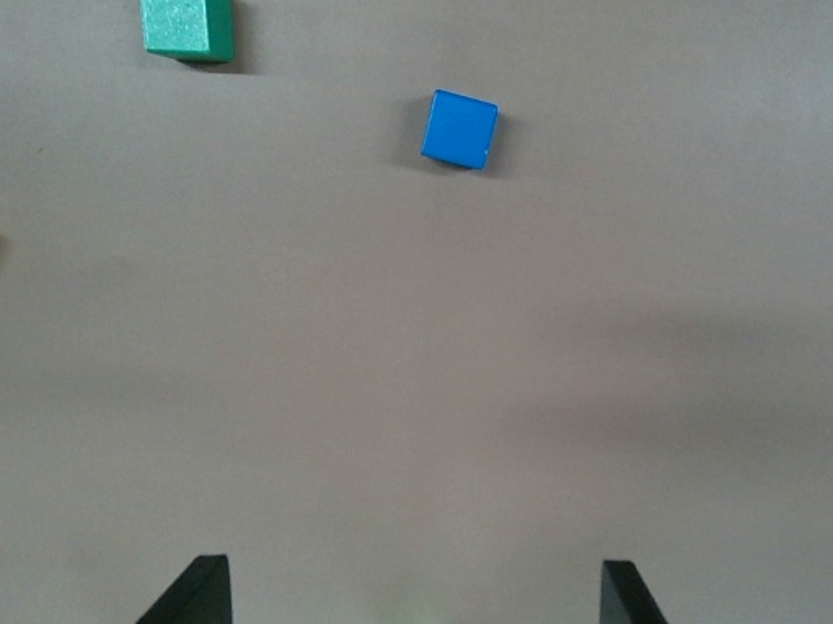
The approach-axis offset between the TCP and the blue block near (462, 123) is 0.339 m.
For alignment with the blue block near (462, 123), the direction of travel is right.
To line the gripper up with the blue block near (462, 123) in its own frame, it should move 0.013 m to the right and 0.192 m up.
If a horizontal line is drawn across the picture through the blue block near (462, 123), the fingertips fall below it.
